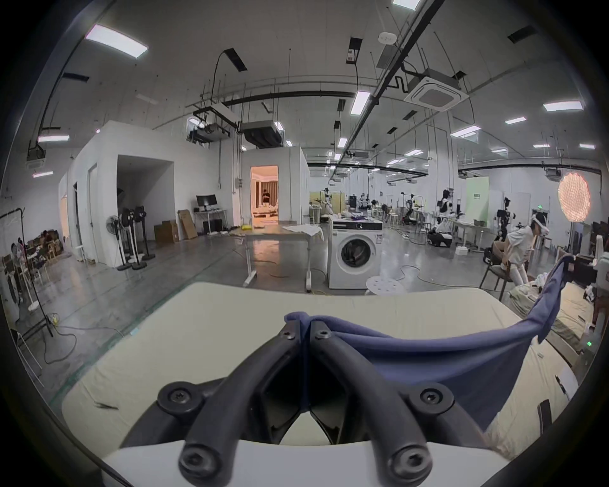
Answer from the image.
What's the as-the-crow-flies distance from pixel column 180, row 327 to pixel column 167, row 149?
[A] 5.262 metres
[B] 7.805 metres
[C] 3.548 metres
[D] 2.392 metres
[A]
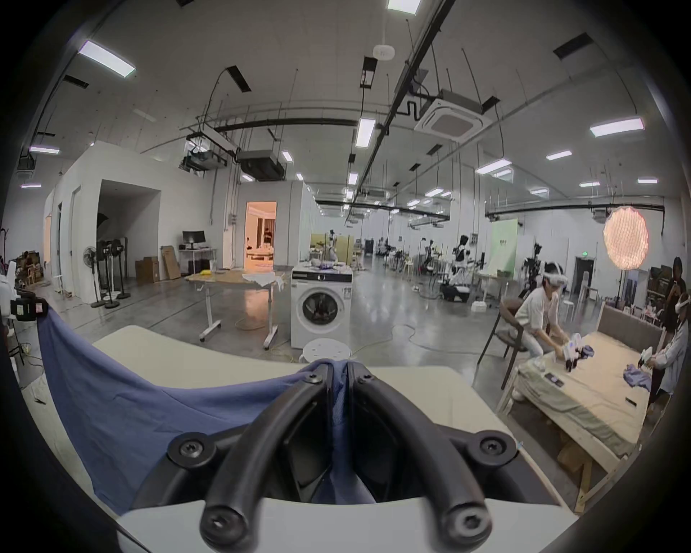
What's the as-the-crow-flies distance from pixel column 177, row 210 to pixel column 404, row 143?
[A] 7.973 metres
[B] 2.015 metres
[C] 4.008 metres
[A]
